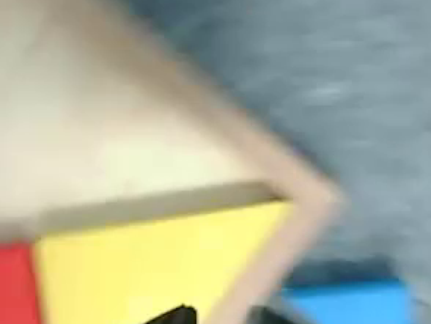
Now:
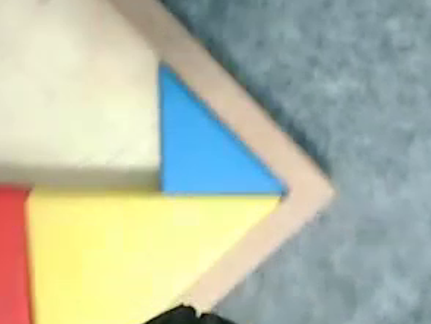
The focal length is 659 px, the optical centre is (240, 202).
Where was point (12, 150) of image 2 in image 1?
[15, 203]
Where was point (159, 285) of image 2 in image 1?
hidden
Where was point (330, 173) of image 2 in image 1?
[335, 179]
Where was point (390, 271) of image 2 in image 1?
[411, 273]
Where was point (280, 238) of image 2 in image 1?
[295, 251]
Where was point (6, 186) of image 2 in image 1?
[13, 240]
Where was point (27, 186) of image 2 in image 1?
[33, 237]
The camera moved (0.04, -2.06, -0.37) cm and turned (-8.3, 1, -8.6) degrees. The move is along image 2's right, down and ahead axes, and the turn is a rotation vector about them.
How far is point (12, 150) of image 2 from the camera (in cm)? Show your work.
In image 1: (15, 203)
Lens distortion: small
Without the rotation = (15, 203) rotated by (8.3, -1, 8.6) degrees = (8, 71)
Disparity in y = 71 − 150 = -79 px
Pixels from centre = 71 − 202 = -131 px
Depth = (focal length × move down − pixels from centre × move ahead) / disparity = (659 × (-2.06) − (-131) × (-0.37)) / (-79) = (-1357.54 − 48.47) / (-79) = -1406.01 / (-79) = 17.8 cm
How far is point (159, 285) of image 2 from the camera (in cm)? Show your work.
In image 1: hidden, so can't triangulate
Estimated depth ≈ 18.5 cm
